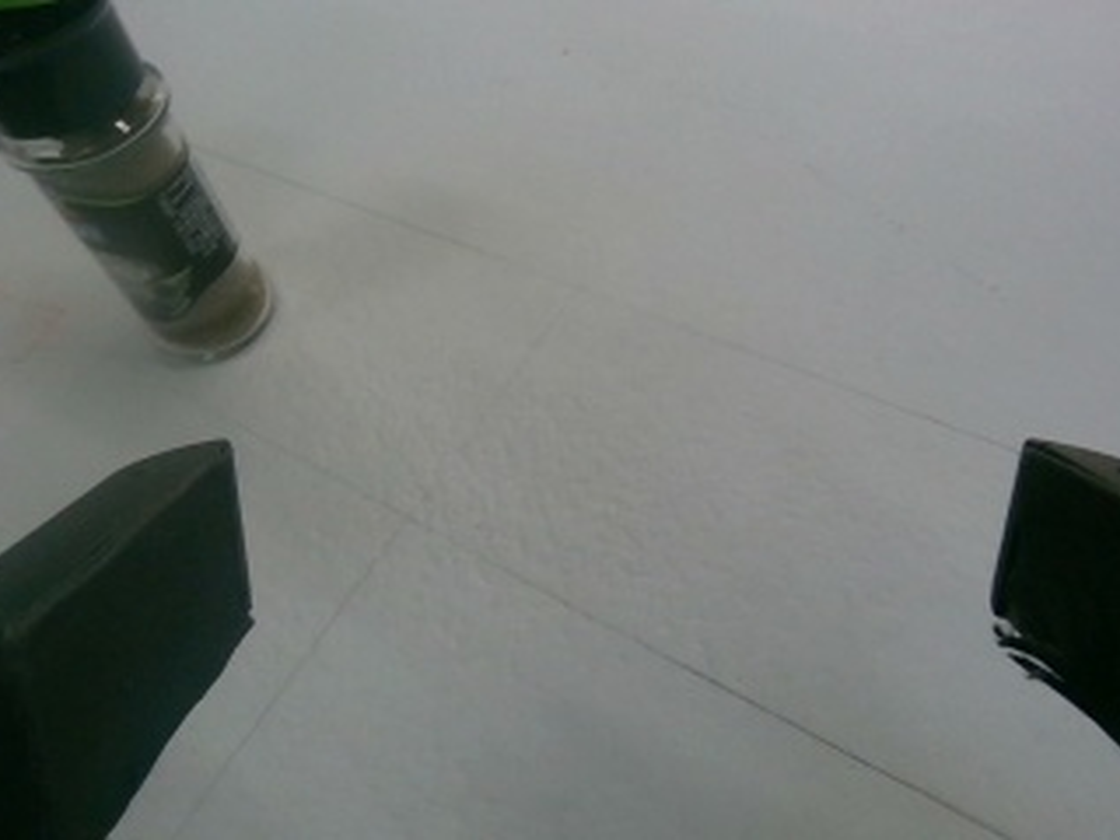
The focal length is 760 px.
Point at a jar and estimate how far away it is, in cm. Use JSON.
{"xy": [131, 201], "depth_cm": 18.8}
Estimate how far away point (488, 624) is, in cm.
18.6
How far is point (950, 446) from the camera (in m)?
0.20
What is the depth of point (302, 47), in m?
0.34
